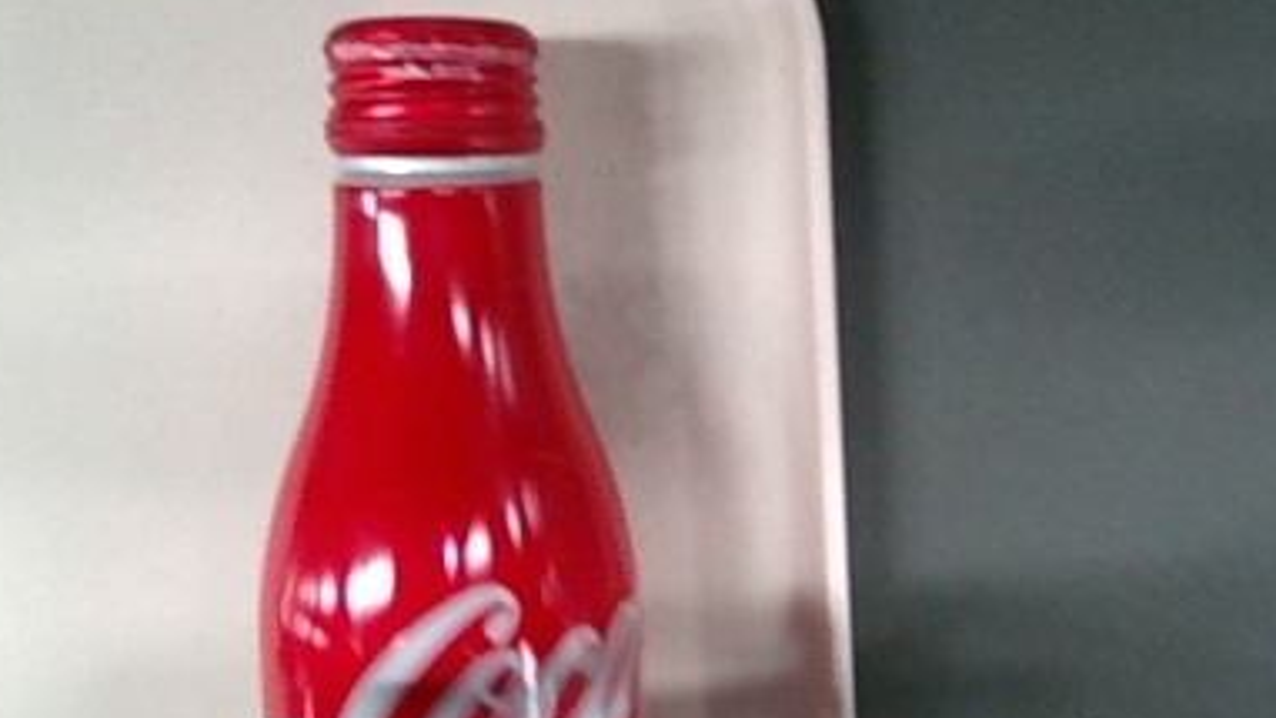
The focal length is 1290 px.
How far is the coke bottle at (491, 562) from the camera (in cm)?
16.4
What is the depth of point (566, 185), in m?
0.202
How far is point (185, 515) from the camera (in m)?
0.212
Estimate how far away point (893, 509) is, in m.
0.208
